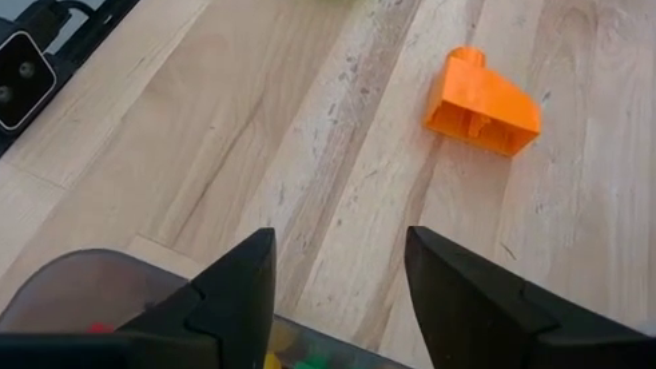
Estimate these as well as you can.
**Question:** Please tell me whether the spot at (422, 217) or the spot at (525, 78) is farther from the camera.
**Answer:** the spot at (525, 78)

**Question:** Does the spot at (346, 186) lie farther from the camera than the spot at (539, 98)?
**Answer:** no

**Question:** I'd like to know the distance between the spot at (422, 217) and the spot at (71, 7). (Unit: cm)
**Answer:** about 25.3 cm

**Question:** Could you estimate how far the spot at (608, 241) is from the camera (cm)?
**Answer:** about 27.9 cm

